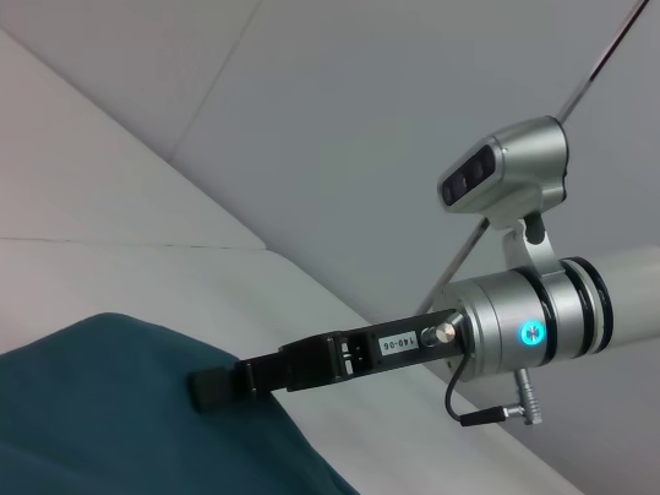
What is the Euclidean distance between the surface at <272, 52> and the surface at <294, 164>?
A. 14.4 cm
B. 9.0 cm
A.
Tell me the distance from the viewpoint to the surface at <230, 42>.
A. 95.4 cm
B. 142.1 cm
A.
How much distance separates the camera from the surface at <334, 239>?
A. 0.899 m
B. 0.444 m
A.
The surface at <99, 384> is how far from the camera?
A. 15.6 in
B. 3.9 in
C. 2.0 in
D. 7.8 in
A.
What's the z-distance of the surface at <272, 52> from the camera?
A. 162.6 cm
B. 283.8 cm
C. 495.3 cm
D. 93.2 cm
D.
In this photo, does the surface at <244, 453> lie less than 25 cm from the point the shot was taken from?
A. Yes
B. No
B.
